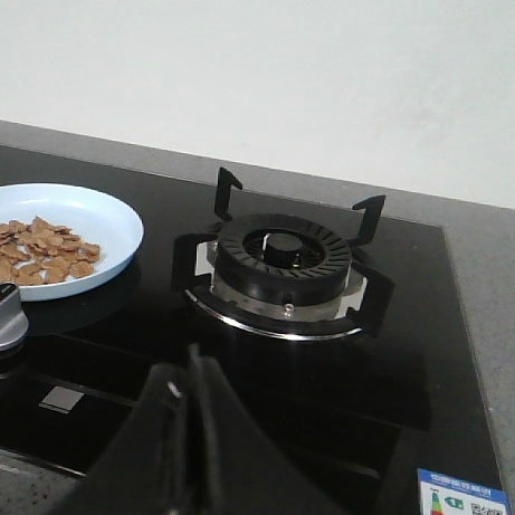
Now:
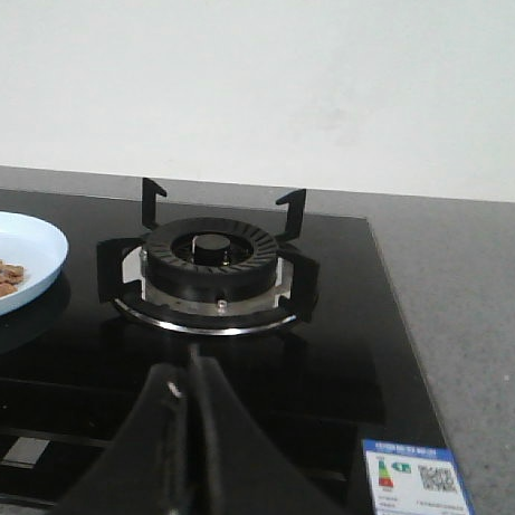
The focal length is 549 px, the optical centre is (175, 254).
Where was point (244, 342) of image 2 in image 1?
[306, 349]
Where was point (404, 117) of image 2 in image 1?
[497, 125]
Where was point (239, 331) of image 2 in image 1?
[303, 337]
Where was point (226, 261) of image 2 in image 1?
[296, 264]
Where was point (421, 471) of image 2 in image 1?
[474, 510]
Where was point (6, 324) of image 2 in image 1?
[82, 302]
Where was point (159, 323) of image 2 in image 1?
[224, 318]
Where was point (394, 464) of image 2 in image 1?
[448, 498]
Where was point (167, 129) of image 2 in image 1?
[245, 112]
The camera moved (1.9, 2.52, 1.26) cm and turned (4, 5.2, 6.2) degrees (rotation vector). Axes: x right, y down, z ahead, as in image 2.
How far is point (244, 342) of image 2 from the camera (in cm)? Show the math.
Match in image 1: (306, 349)
Lens distortion: small
With the camera's turn undone = (306, 349) rotated by (-4, -5.2, -6.2) degrees = (267, 375)
Disparity in y = 375 - 342 = 33 px
Pixels from centre = 375 - 254 = 121 px
Depth = (focal length * move down - pixels from centre * move ahead) / disparity = (549 * 2.52 - 121 * 1.26) / 33 = (1383.48 - 152.46) / 33 = 1231.02 / 33 = 37.3 cm
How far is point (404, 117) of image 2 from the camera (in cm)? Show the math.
Match in image 1: (497, 125)
Lens distortion: small
With the camera's turn undone = (497, 125) rotated by (-4, -5.2, -6.2) degrees = (417, 140)
Disparity in y = 140 - 117 = 23 px
Pixels from centre = 140 - 254 = -114 px
Depth = (focal length * move down - pixels from centre * move ahead) / disparity = (549 * 2.52 - (-114) * 1.26) / 23 = (1383.48 - (-143.64)) / 23 = 1527.12 / 23 = 66.4 cm
